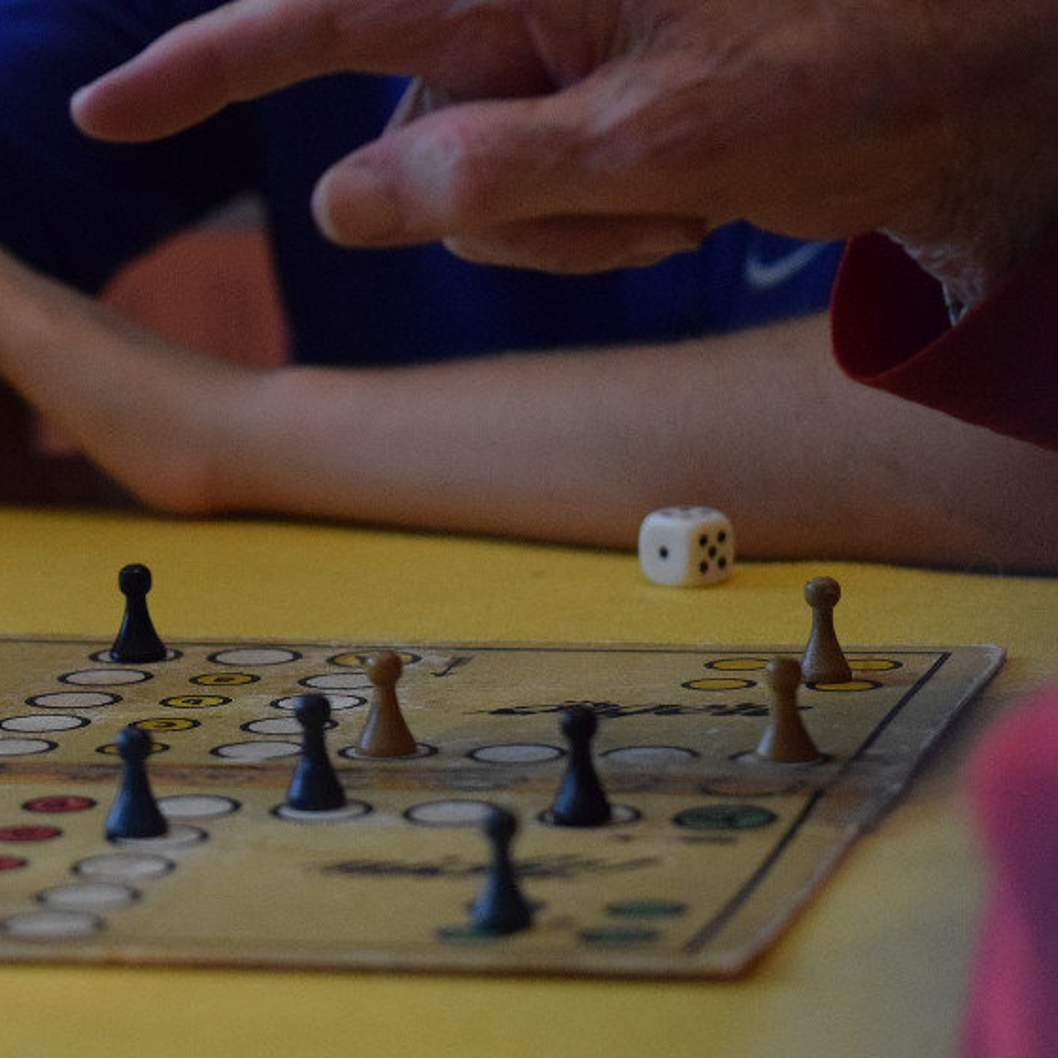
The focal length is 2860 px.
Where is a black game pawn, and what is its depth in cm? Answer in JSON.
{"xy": [501, 881], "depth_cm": 55.3}
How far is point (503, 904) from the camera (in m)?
0.552
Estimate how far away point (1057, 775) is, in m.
0.443
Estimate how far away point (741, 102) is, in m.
0.651
